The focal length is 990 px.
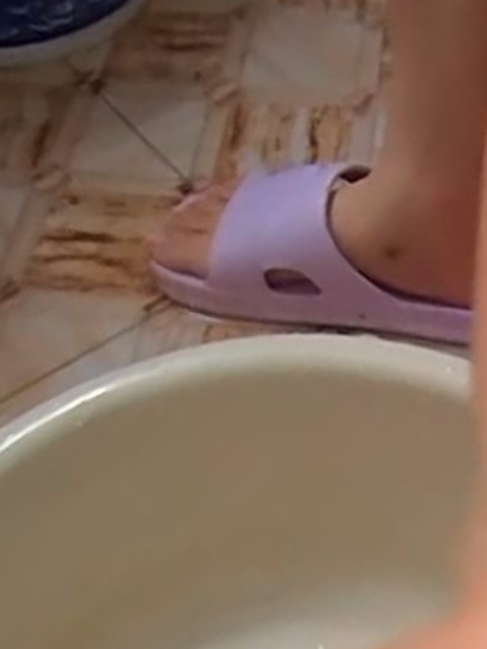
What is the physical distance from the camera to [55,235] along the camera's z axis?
0.664 meters

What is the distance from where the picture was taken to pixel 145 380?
1.414 ft

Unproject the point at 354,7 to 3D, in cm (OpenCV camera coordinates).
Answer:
(9.1, -26.0, 80.3)

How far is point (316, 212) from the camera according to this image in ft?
1.853

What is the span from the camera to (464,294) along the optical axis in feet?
1.805

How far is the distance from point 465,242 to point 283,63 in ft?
0.992

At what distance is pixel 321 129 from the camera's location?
2.319 feet

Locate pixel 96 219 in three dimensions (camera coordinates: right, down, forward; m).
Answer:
(-0.099, -0.071, 0.671)

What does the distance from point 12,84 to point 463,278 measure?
40.0 cm

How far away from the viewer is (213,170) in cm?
70.1

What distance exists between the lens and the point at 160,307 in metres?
0.620

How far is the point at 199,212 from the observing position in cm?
63.2

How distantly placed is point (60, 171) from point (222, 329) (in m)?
0.184

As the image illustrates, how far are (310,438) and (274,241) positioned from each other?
0.137 metres

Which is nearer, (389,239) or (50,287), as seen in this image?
(389,239)

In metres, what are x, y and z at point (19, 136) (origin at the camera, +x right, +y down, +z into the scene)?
(-0.163, -0.138, 0.727)

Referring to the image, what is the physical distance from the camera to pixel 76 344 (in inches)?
23.99

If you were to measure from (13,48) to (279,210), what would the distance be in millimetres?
315

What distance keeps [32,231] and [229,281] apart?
0.518 ft
